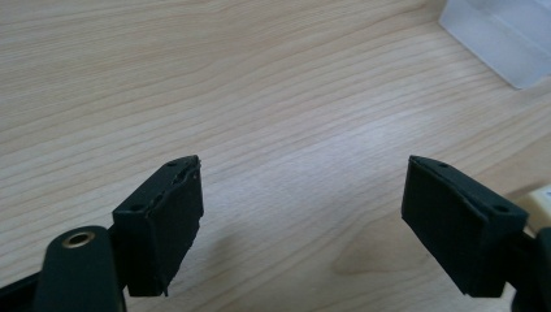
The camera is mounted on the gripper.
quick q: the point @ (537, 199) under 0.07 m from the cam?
No
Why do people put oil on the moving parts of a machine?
Oil reduces friction, so the parts move smoothly and wear out more slowly.
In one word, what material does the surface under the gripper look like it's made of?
Wood
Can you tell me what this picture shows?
Two black gripper fingers are held open over a mostly empty, light wood-grain tabletop, with a translucent container partly visible at the top right and a pale object at the right edge.
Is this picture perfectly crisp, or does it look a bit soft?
It looks a bit soft and slightly blurry rather than crisp.
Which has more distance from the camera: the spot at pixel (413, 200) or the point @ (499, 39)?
The point @ (499, 39)
